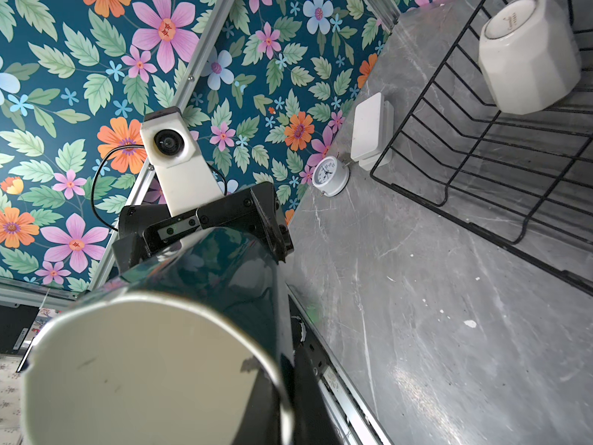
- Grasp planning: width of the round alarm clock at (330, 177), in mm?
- 92 millimetres
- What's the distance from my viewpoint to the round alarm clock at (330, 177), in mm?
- 592 millimetres
